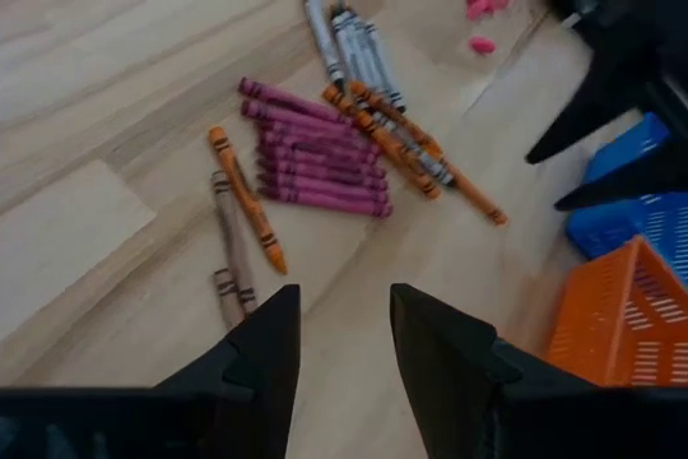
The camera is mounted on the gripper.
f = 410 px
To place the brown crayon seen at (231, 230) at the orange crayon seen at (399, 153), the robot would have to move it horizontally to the right in the image.
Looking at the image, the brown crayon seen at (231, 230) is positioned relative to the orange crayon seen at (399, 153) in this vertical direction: down.
